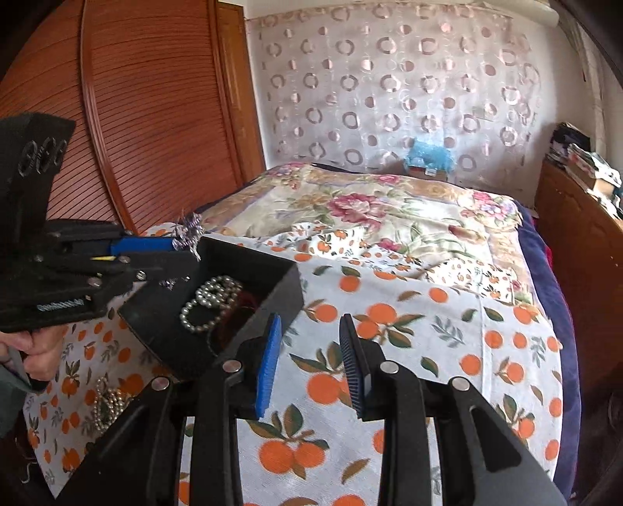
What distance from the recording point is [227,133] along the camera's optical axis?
1.087m

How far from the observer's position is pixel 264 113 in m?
1.881

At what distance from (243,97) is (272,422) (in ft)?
7.418

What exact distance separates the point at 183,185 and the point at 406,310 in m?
1.075

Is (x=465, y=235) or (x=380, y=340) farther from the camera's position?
(x=465, y=235)

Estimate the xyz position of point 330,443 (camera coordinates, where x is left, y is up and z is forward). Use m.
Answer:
(-0.014, -0.124, 0.130)

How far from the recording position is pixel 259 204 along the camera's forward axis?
1.015m

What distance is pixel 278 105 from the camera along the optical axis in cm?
178.6

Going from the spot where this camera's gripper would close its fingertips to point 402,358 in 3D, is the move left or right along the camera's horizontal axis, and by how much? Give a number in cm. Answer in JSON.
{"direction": "right", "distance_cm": 7.4}

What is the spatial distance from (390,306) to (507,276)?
2.088 feet

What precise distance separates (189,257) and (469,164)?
77.00 inches

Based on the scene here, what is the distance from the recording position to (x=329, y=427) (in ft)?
0.458

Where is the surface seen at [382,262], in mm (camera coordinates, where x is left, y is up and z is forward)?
(-207, -1, 663)

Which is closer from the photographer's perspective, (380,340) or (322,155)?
(380,340)

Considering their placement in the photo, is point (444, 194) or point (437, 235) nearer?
point (437, 235)

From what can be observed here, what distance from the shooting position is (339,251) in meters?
0.683

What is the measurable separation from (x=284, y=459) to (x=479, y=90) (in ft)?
6.650

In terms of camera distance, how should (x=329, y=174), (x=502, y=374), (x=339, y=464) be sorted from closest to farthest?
(x=339, y=464), (x=502, y=374), (x=329, y=174)

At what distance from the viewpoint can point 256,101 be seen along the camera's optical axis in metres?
1.825

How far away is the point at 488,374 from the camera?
144 mm

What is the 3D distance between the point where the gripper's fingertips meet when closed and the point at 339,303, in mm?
103

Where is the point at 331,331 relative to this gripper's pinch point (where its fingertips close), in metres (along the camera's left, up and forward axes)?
(-0.017, -0.024, 0.076)

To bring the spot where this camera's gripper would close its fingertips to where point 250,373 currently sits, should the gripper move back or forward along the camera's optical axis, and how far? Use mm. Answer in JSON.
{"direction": "back", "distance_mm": 52}

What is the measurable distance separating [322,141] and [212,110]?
112.7 centimetres

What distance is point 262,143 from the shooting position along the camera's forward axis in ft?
6.878

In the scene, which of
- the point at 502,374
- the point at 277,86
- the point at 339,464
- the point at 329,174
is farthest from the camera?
the point at 277,86

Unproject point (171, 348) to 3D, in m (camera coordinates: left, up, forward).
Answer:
(0.138, -0.085, 0.198)
